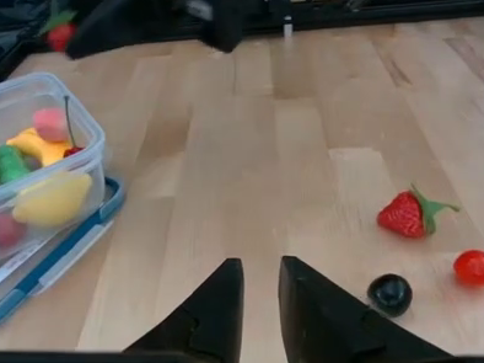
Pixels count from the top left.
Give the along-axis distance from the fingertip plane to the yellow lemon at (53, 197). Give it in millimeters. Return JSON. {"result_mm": 178}
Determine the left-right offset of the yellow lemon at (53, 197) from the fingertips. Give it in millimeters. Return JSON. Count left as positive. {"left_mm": 137}
